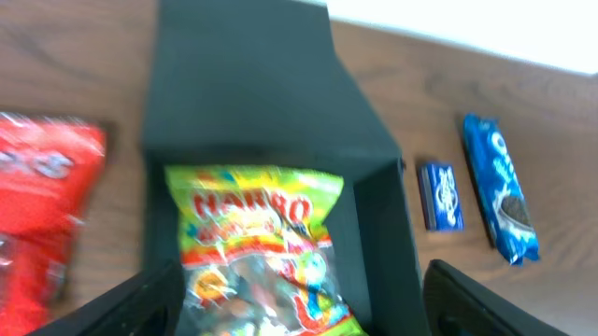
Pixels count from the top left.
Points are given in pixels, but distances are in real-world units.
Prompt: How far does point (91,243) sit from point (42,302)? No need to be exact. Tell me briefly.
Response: Somewhere around 52 mm.

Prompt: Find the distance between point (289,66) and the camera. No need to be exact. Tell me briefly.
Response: About 312 mm.

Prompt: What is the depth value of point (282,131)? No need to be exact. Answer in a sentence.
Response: The camera is 231 mm from point (282,131).

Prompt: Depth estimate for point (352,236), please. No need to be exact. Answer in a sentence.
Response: The depth is 305 mm.

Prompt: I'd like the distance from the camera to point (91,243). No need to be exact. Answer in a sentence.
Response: Point (91,243) sits about 227 mm away.

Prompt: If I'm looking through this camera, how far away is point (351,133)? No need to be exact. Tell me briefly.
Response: Maybe 256 mm.

